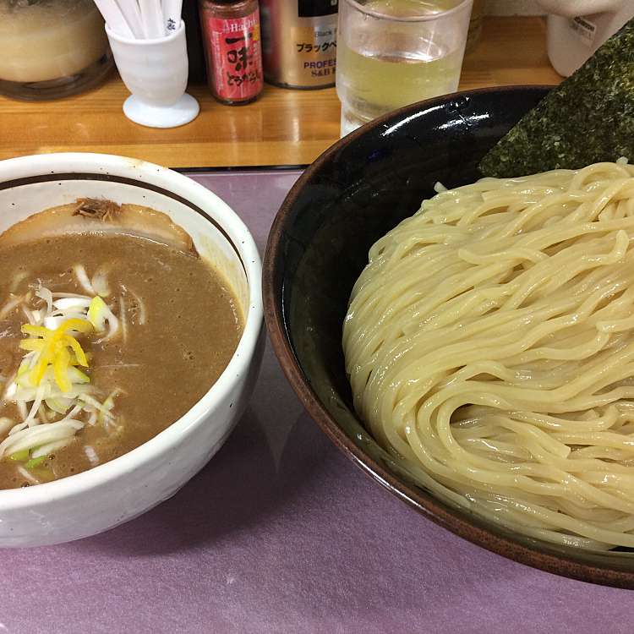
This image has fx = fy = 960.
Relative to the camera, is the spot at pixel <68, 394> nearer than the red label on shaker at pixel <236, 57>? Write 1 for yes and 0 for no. 1
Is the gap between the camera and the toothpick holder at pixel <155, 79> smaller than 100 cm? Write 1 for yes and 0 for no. 1
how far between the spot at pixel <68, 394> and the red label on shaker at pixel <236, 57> The distance separating the spot at pixel <68, 394> and the red label on shaker at pixel <236, 57> is roughly 260 mm.
